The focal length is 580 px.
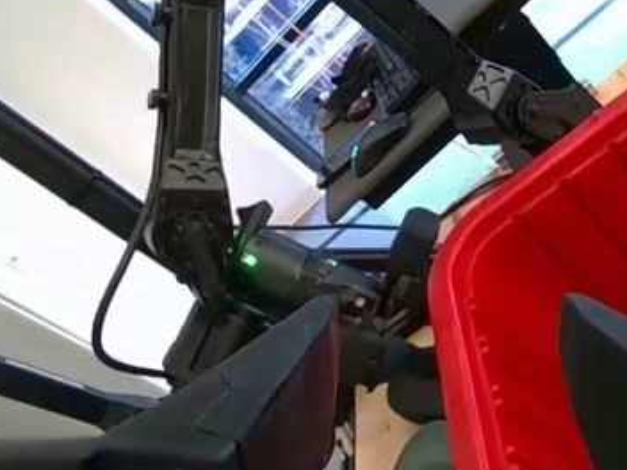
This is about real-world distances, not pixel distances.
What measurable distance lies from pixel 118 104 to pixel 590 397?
3.307 m

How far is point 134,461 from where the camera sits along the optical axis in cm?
4.4

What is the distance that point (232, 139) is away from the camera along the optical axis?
3584 millimetres

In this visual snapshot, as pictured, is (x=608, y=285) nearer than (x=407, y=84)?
Yes

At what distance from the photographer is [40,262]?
8.975 feet

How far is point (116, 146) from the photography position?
10.590 ft

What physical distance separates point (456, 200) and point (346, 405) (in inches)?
11.72

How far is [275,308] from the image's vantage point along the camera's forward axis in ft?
1.443

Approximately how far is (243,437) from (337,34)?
3503mm

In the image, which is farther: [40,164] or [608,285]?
[40,164]

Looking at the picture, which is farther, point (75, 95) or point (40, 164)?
point (75, 95)

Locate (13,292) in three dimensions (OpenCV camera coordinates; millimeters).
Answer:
(-1207, 234, 2587)

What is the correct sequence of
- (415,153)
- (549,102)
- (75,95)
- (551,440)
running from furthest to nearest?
(75,95), (415,153), (549,102), (551,440)

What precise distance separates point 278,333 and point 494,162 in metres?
0.700

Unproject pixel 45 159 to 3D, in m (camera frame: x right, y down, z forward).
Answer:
(-0.238, -0.069, 0.566)

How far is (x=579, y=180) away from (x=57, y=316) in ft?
8.816

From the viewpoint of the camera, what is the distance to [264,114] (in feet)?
11.746

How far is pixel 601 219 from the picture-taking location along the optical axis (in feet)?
1.039

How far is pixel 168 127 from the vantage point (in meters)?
0.418

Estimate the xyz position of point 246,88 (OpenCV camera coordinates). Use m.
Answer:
(-0.378, -0.862, 3.505)

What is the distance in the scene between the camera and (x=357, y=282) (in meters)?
0.428

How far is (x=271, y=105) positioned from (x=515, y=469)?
344.5 cm

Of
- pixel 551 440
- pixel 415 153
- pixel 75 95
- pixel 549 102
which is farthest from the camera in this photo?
pixel 75 95
